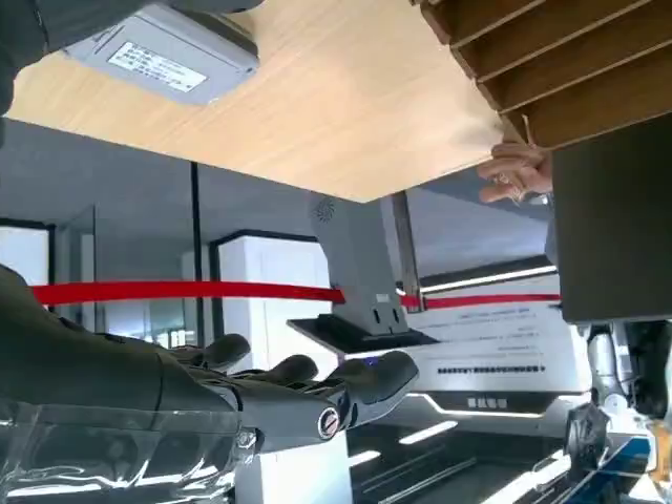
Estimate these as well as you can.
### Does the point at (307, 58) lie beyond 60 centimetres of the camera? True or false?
false

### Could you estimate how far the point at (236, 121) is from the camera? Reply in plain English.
From the viewpoint of this photo, the point at (236, 121) is 46 centimetres away.

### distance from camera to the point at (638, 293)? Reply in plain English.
In camera coordinates, the point at (638, 293) has a depth of 25 centimetres.

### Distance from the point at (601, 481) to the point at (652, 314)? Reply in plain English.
Measured point to point, the point at (652, 314) and the point at (601, 481) are 542 centimetres apart.

